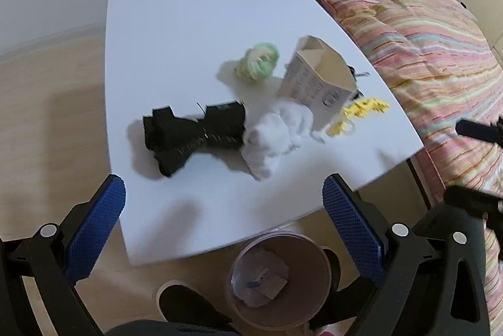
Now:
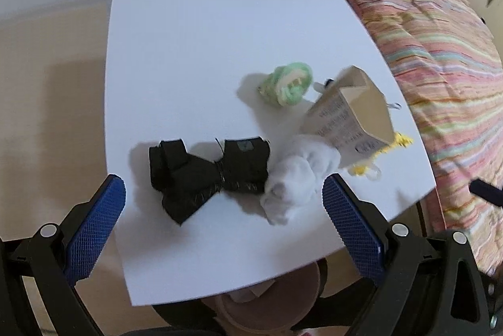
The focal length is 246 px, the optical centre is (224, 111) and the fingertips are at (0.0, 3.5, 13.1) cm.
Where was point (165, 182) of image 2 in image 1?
[156, 140]
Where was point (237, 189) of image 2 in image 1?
[219, 144]
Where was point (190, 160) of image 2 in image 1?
[177, 121]
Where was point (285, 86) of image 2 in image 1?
[254, 61]
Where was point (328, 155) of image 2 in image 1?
[298, 111]
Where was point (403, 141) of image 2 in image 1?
[378, 105]
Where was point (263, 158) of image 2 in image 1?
[239, 116]
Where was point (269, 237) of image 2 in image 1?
[255, 193]
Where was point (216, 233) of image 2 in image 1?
[205, 189]
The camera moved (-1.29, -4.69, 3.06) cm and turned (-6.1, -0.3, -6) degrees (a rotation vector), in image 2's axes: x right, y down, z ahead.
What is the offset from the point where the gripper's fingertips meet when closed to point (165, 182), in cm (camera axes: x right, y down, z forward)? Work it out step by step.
In image 1: (156, 140)
Lens distortion: small
With the camera's turn undone = (156, 140) rotated by (6.1, 0.3, 6) degrees = (156, 107)
Disparity in y = 107 - 182 = -75 px
Pixels from centre = 107 - 111 = -4 px
Depth = (focal length * move down - pixels from centre * move ahead) / disparity = (246 * (-4.69) - (-4) * 3.06) / (-75) = (-1153.74 - (-12.24)) / (-75) = -1141.5 / (-75) = 15.2 cm
Right of the camera ≈ -3.8 cm
Down from the camera ≈ 4.7 cm
Offset = (right, down, depth) - fingertips = (-3.8, 4.7, 15.2) - (0.0, 3.5, 13.1) = (-3.8, 1.2, 2.1) cm
Is that point where the fingertips would close? no
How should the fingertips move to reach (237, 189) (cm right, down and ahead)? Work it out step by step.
In image 1: (219, 144)
Lens distortion: small
With the camera's turn undone = (219, 144) rotated by (6.1, 0.3, 6) degrees = (218, 117)
Disparity in y = 117 - 189 = -72 px
Pixels from centre = 117 - 111 = 6 px
Depth = (focal length * move down - pixels from centre * move ahead) / disparity = (246 * (-4.69) - 6 * 3.06) / (-72) = (-1153.74 - 18.36) / (-72) = -1172.1 / (-72) = 16.3 cm
Right of the camera ≈ 0.9 cm
Down from the camera ≈ 5.4 cm
Offset = (right, down, depth) - fingertips = (0.9, 5.4, 16.3) - (0.0, 3.5, 13.1) = (0.9, 1.9, 3.2) cm
Is that point where the fingertips would close? no
